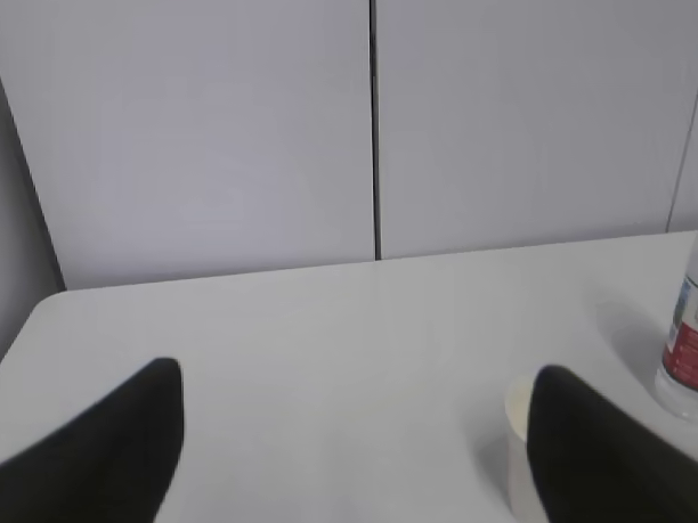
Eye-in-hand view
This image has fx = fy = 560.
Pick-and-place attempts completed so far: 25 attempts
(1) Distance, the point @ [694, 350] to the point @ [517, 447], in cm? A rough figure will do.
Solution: Roughly 18 cm.
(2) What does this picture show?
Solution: It shows a robot gripper's dark fingers over a white table, with a white rounded object and a partly visible clear and red container on the right.
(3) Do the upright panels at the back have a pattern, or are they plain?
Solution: Plain, with no pattern
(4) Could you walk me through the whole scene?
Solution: A mostly empty white tabletop stretches back to pale grey upright panels with a dark seam between them. A white rounded object stands toward the lower right, and a clear container with a red section is cut off by the right edge. Two dark, blurry gripper fingers reach in from the bottom corners.
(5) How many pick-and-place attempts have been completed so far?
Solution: So far, 25 attempts have been completed.
